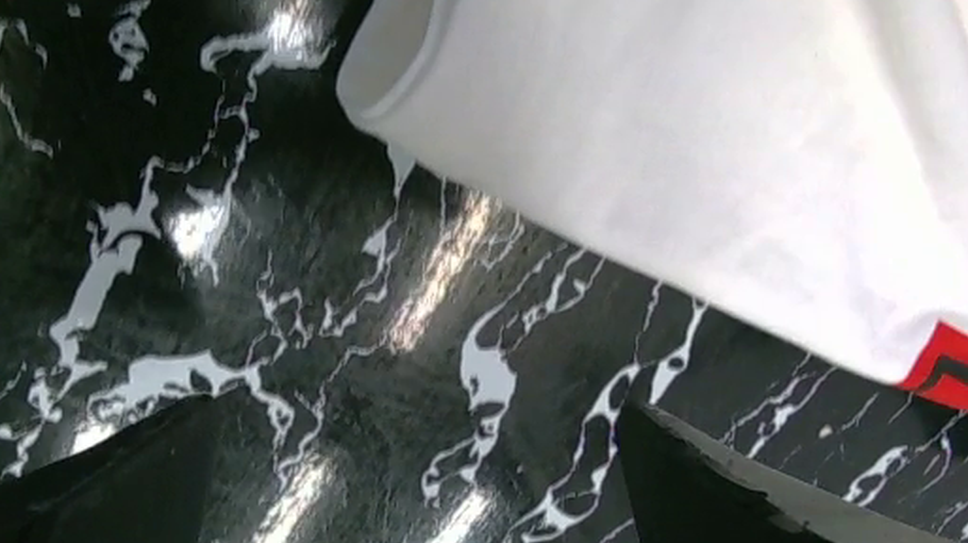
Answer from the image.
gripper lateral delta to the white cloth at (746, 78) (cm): 7.5 to the right
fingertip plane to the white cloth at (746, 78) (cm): 7.2
